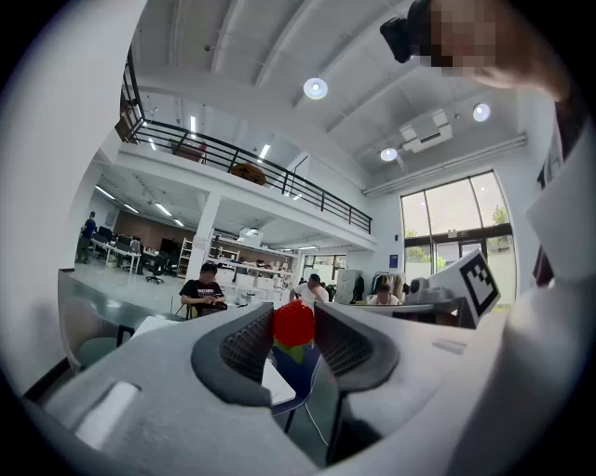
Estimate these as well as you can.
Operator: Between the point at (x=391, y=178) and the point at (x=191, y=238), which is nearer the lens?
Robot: It looks like the point at (x=391, y=178) is nearer.
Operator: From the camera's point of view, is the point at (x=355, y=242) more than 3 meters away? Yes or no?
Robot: Yes
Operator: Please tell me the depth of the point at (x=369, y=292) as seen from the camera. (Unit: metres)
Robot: It's 4.35 meters away.
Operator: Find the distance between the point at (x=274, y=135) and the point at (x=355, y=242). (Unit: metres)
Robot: About 4.72 meters, straight-line.
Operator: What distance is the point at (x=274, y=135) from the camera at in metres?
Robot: Looks like 4.45 meters.
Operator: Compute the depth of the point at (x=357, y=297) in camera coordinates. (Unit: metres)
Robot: It's roughly 4.53 meters from the lens.
